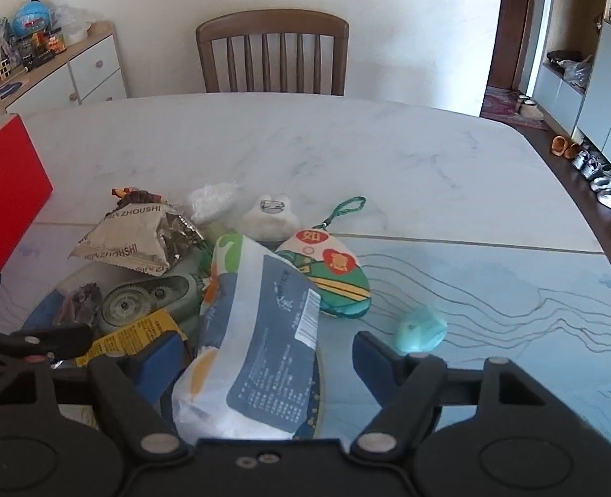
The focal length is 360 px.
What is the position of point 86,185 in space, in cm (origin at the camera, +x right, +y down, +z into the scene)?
(-25.2, -7.5, 36.7)

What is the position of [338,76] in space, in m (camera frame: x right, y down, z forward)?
(0.109, -0.518, 1.027)

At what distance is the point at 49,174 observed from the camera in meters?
0.386

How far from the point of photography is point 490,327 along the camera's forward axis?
251mm

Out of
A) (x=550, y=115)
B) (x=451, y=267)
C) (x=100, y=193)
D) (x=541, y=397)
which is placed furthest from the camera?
(x=550, y=115)

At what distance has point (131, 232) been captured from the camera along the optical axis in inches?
9.55

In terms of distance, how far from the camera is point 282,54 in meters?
1.025

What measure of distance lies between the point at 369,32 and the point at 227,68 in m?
0.468

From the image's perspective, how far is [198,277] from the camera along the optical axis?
0.263 m

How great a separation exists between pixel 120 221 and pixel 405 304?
0.723ft

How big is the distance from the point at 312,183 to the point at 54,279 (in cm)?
26.3

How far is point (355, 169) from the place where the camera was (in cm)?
38.2

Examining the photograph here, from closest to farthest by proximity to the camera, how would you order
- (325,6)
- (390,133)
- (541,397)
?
1. (541,397)
2. (390,133)
3. (325,6)

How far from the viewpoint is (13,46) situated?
2.487 feet

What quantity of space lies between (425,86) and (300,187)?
3.347 feet

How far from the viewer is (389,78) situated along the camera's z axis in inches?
44.34

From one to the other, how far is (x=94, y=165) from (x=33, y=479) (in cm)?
44.4

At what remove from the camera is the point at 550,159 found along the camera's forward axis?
190.0 centimetres

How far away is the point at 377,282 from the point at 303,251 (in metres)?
0.072

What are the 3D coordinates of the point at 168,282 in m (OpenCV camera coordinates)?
(-0.100, 0.025, 0.256)

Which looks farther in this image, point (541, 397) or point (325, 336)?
point (325, 336)

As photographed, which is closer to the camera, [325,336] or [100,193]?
[325,336]

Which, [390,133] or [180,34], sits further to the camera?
[180,34]
